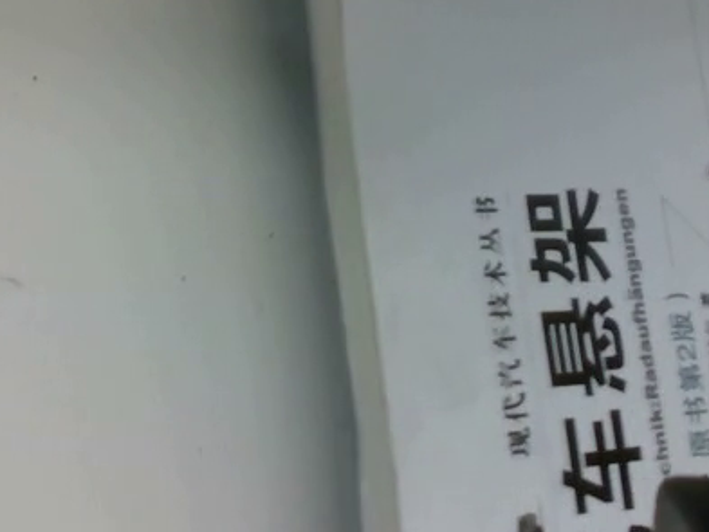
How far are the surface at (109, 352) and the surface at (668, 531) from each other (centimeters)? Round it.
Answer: Approximately 20 cm.
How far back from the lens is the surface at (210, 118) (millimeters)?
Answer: Approximately 307 mm.
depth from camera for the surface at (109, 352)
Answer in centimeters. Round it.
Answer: Approximately 28 cm.
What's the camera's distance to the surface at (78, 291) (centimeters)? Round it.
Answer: Approximately 28 cm.
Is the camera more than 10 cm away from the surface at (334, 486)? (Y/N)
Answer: Y.
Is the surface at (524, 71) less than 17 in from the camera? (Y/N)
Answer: Y.
